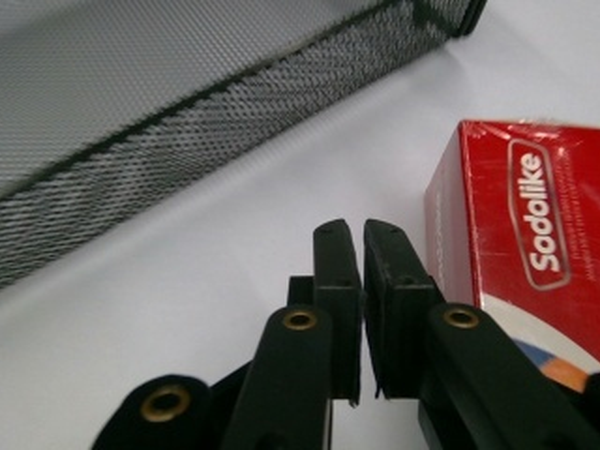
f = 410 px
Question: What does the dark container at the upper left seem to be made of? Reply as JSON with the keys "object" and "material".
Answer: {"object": "dark container", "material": "metal mesh"}

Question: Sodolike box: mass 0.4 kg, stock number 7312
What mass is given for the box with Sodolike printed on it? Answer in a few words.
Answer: 0.4 kg

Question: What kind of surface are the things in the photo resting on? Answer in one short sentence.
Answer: They are resting on a plain, pale white surface.

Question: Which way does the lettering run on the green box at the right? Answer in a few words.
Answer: The box is red, not green; its lettering runs sideways.

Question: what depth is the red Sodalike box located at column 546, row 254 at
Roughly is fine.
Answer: Roughly 12 cm

